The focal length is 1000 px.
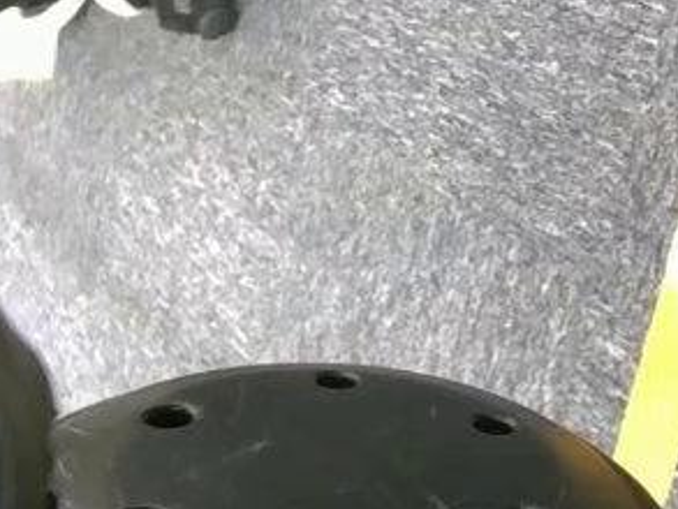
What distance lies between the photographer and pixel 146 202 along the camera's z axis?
131.8 centimetres

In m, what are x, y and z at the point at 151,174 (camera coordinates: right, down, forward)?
(-0.217, -0.100, 1.303)

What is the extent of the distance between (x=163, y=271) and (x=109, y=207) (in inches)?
6.24

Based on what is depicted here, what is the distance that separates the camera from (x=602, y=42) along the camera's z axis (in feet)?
2.241

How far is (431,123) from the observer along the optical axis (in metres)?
0.855

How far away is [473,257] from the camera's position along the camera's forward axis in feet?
2.715

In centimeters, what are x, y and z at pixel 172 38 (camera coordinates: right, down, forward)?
(-18.5, -25.3, 122.3)

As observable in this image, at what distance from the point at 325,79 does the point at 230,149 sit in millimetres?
193

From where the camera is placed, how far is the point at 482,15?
0.789 m

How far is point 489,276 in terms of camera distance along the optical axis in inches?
31.95

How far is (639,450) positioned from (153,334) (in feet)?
2.506

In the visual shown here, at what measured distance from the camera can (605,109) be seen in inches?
27.04

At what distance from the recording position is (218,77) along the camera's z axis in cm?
114.6

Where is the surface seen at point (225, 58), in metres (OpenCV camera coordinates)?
(-0.116, -0.213, 1.130)

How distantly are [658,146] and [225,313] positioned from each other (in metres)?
0.638

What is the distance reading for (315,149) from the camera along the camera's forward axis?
3.301 ft

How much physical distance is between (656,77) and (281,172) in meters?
0.495

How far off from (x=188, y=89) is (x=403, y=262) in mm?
421
